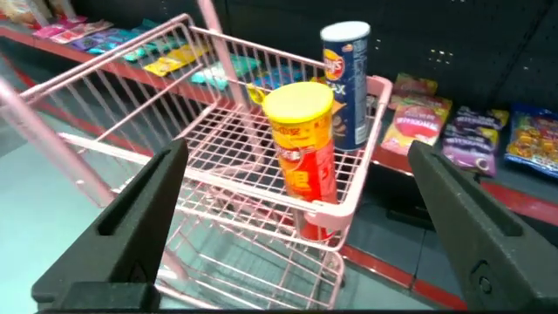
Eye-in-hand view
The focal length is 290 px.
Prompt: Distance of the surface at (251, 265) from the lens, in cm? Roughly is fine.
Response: ~97 centimeters

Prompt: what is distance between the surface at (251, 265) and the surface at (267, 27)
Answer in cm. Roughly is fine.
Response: ~80 centimeters

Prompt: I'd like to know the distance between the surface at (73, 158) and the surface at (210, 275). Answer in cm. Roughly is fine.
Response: ~69 centimeters

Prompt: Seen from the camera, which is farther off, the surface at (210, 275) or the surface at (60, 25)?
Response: the surface at (60, 25)

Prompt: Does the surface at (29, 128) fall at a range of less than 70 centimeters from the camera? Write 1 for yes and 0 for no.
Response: 1

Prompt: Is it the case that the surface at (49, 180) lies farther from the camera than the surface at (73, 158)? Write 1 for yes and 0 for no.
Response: 1

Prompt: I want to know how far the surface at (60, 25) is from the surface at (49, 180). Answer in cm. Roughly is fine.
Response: ~72 centimeters

